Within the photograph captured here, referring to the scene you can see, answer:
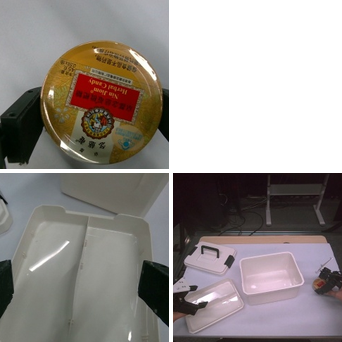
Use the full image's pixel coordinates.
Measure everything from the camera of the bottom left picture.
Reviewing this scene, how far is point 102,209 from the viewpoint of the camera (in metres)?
0.269

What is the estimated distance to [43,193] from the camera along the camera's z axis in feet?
0.921

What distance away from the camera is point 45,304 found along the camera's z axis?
7.19 inches

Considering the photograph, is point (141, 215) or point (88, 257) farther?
point (141, 215)

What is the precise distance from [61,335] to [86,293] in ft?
0.188

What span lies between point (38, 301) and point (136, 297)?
0.122 meters

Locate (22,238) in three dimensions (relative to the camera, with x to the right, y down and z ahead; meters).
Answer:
(-0.082, -0.026, 0.194)

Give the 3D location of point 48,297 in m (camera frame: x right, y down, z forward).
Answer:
(-0.046, 0.050, 0.187)

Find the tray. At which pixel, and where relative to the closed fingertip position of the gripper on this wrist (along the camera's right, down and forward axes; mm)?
(54,279), offset (-34, 22, 87)

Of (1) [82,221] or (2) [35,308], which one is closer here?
(2) [35,308]

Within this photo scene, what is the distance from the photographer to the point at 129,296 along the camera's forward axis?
200 mm

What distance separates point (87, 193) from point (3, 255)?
166 millimetres

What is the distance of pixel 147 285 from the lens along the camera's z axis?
0.095m

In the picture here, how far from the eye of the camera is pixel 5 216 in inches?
8.82

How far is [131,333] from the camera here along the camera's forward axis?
7.04 inches

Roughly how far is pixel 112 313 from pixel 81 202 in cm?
19.0

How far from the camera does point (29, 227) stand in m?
0.212

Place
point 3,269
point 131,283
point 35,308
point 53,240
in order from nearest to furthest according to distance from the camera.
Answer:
point 3,269 < point 35,308 < point 131,283 < point 53,240
